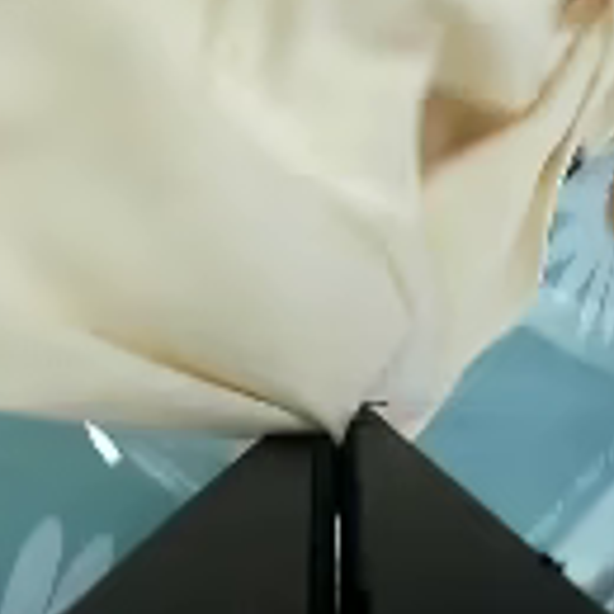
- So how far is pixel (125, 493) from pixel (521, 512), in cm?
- ~20.7 centimetres
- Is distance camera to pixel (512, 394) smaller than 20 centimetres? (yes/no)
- No
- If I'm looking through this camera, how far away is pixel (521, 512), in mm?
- ~462 millimetres
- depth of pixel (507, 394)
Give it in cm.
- ~43.1 centimetres
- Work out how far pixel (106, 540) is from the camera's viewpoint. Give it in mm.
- ~309 millimetres
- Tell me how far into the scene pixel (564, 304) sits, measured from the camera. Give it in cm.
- ~44.5 centimetres
